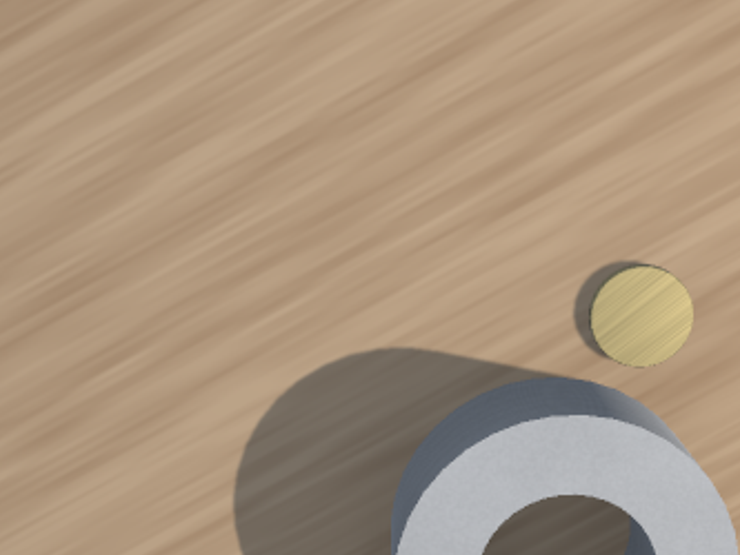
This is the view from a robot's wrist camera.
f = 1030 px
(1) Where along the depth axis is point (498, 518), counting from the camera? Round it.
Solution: Approx. 18 centimetres.
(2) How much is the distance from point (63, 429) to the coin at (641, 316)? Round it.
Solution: Approx. 11 centimetres.
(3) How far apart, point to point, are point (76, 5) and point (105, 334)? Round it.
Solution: Approx. 6 centimetres.
